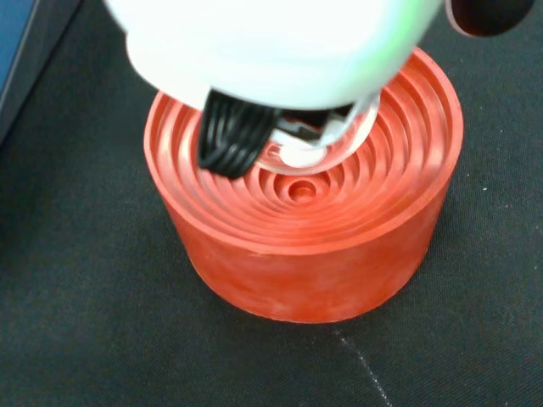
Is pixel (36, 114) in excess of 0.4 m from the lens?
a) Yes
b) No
b

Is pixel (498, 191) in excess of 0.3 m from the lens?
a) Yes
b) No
b

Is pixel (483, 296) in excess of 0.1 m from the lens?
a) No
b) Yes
b

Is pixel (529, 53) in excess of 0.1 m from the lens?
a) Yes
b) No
a

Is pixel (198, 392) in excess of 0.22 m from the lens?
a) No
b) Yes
a

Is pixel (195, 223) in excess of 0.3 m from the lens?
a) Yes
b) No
b

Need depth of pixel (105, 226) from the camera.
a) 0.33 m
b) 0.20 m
b

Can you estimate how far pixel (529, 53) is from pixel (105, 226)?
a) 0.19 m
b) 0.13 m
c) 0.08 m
a

